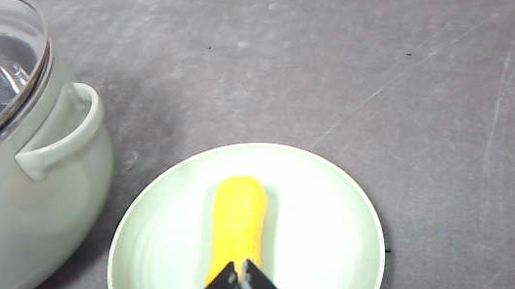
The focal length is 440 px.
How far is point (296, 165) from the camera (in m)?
0.37
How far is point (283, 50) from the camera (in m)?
0.50
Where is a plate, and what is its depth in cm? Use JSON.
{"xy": [329, 237], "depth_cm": 33.4}
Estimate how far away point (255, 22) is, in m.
0.55
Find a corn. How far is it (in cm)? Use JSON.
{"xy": [237, 223], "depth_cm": 31.5}
